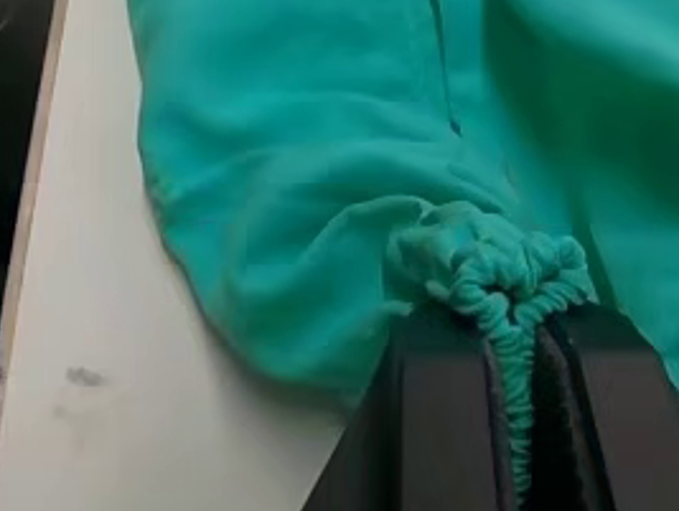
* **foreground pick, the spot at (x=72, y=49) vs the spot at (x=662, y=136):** The spot at (x=662, y=136)
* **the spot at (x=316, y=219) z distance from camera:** 11.6 cm
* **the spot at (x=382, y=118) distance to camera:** 12.4 cm
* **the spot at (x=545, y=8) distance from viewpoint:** 12.5 cm
